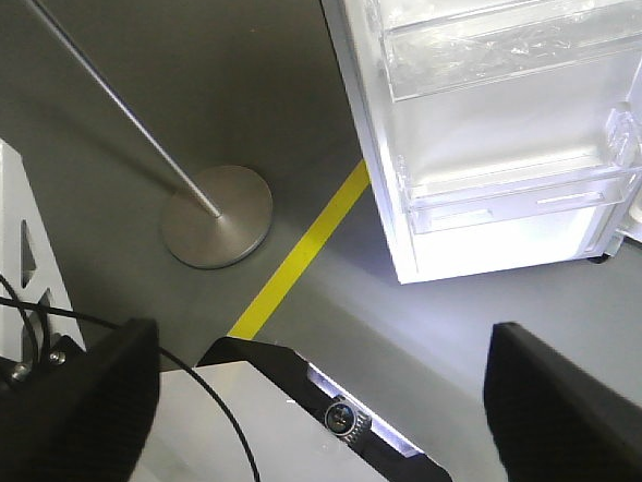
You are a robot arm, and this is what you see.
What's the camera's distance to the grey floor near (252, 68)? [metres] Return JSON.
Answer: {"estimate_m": 1.530}
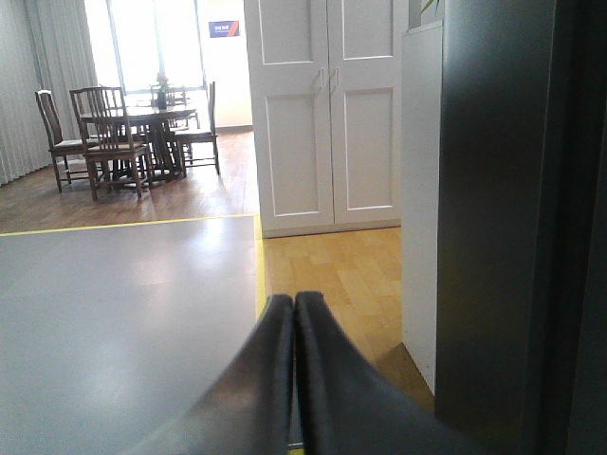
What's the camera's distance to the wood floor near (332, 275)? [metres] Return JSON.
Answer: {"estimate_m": 2.149}
